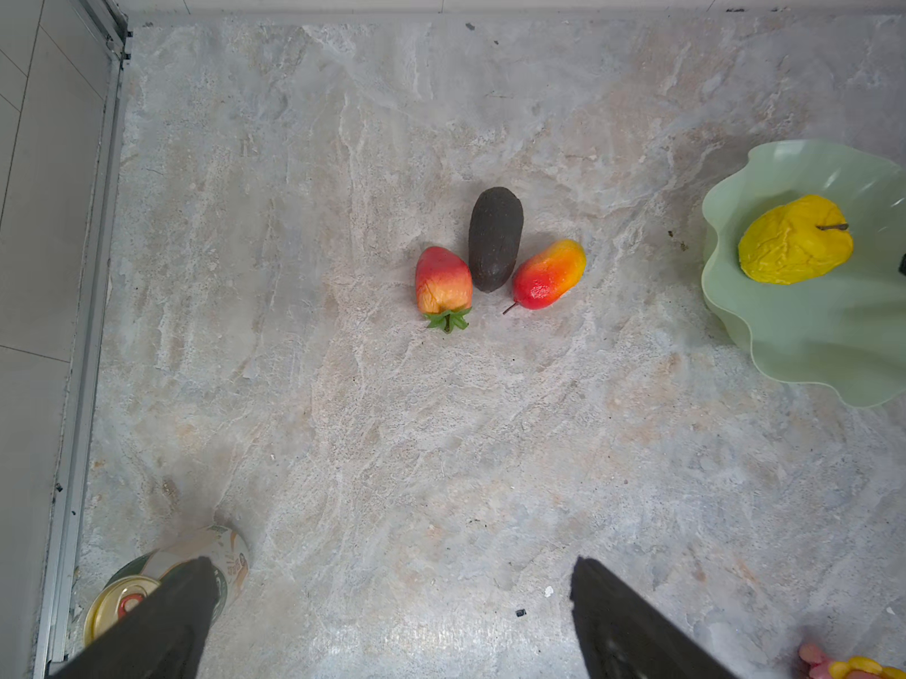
Compared with the fingertips, the dark oval fruit at pixel 495,232 sits off to the side by 0.095 m right.
To line up on the dark oval fruit at pixel 495,232, the camera view shows the gripper should go up.
Projected onto the approach axis, the distance from the fingertips to the dark oval fruit at pixel 495,232 comes to 0.300 m.
